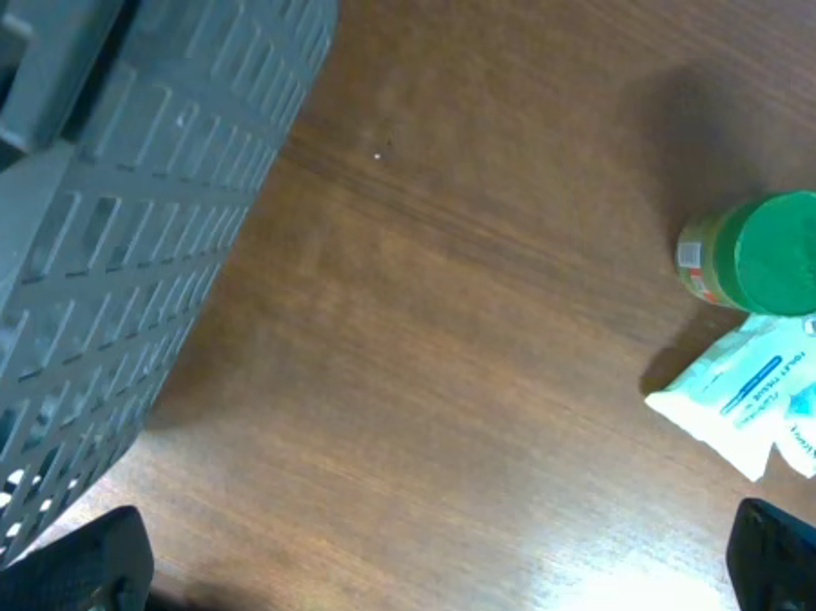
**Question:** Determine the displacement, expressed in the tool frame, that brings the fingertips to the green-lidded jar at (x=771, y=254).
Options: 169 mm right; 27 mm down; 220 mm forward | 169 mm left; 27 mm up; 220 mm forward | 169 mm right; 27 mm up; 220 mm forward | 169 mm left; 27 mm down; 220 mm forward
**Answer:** 169 mm right; 27 mm down; 220 mm forward

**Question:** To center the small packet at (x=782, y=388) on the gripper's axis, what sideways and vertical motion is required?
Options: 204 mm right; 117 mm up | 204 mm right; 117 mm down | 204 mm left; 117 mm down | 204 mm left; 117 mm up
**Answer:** 204 mm right; 117 mm down

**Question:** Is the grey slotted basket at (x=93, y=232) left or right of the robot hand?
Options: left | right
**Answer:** left

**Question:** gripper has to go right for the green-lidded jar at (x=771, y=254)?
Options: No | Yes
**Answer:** Yes

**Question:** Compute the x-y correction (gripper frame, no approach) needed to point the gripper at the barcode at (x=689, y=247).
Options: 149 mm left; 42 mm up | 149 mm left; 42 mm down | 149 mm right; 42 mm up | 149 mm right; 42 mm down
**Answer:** 149 mm right; 42 mm down

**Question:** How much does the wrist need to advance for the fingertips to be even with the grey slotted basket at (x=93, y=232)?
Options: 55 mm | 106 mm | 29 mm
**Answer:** 106 mm

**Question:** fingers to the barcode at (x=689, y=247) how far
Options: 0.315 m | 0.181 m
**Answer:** 0.315 m

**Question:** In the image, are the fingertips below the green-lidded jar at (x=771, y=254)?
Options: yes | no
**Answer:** yes

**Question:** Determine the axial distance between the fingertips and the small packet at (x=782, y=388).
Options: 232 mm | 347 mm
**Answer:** 232 mm

